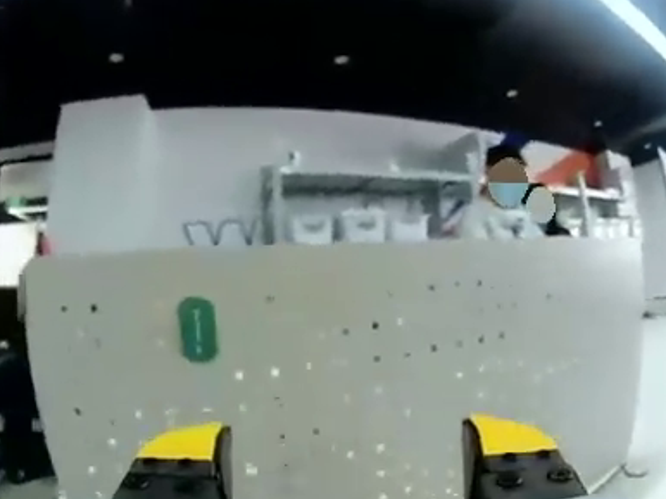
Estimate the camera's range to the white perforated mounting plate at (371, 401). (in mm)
267 millimeters

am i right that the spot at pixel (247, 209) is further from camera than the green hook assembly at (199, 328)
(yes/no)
yes

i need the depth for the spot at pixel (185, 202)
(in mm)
2568 millimeters

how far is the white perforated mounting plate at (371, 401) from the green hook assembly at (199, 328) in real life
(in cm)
14.0 centimeters

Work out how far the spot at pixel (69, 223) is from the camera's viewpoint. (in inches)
85.8 inches

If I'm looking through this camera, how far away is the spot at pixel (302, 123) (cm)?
288.5 centimeters

